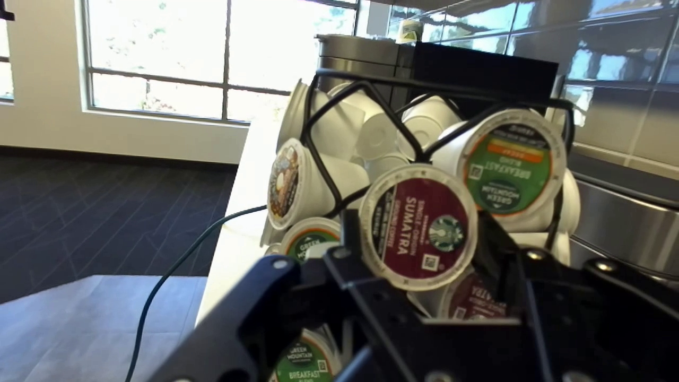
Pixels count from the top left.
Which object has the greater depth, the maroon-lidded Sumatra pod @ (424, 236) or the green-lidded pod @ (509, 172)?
The green-lidded pod

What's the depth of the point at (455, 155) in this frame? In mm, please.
190 millimetres

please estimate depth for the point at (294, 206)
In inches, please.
7.8 inches

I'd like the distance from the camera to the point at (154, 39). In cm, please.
356.9 centimetres

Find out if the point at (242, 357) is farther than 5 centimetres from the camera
Yep

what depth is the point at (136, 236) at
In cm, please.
247.1 centimetres

